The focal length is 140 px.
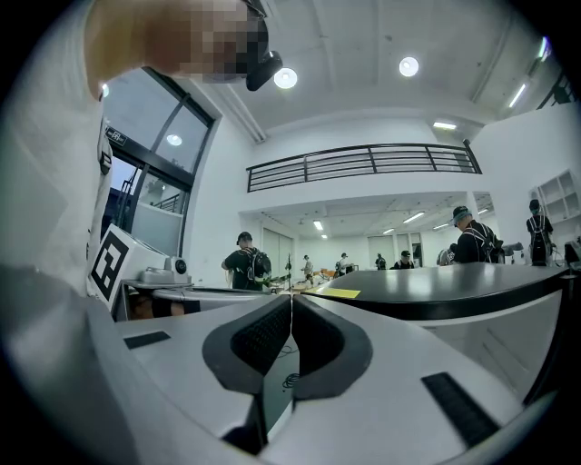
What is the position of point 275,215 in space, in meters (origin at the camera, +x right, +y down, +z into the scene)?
(-0.511, -0.367, 4.158)

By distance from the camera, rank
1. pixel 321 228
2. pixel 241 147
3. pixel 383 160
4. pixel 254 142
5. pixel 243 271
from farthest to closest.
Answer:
pixel 321 228, pixel 254 142, pixel 241 147, pixel 383 160, pixel 243 271

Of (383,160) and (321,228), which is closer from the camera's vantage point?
(383,160)

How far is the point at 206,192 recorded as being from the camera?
2.395 m

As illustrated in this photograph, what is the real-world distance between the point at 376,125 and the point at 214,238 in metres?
4.607

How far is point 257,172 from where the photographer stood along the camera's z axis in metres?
3.465

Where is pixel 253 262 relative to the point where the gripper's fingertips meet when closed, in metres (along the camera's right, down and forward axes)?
(-0.522, 0.418, 1.717)

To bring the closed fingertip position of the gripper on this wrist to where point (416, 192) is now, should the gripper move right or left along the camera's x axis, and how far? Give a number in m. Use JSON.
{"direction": "right", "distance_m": 2.413}

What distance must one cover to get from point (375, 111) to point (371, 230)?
12.928 feet

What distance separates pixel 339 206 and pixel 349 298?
3362mm

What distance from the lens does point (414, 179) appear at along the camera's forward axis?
2.135 metres

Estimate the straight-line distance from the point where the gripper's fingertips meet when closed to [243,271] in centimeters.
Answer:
190.1

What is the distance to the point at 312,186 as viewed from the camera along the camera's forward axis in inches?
109.61

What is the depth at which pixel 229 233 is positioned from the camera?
2951 mm

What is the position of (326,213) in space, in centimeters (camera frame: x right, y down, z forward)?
(93.6, -38.2, 371.6)

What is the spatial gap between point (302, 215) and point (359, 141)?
2.456 meters

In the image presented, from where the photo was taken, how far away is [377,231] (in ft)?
16.141

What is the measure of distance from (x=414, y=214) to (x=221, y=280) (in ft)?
17.083

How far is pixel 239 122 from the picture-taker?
3.003 meters

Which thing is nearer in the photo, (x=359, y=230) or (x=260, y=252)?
(x=260, y=252)

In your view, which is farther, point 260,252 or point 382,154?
point 382,154

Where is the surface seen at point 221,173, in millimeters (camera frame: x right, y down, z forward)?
(-1558, -1177, 2710)

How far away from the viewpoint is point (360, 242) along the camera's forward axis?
4.970 meters

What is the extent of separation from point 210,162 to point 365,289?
10.557 feet

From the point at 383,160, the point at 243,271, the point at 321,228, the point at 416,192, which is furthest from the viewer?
the point at 321,228

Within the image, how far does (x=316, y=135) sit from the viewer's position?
311.7 cm

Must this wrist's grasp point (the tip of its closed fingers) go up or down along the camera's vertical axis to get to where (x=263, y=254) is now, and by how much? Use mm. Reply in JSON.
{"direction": "down", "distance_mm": 341}
